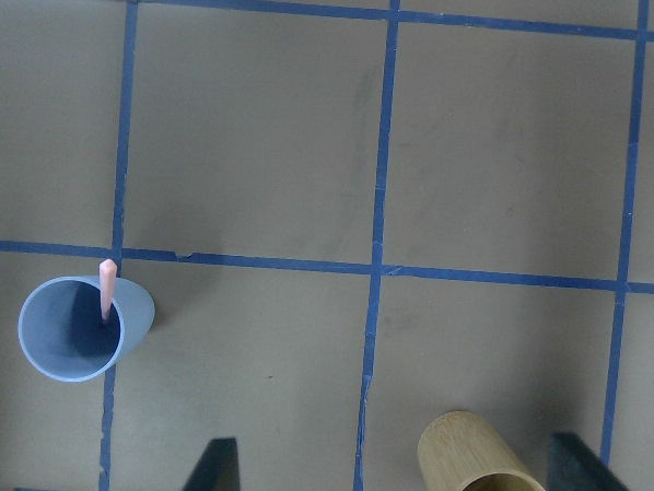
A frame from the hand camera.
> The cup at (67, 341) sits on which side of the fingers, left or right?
Left
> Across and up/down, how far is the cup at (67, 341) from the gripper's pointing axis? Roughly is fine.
0.25 meters left, 0.04 meters down
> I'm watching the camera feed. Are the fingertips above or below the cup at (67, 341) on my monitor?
Below
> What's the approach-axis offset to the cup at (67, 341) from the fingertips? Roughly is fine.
0.26 meters
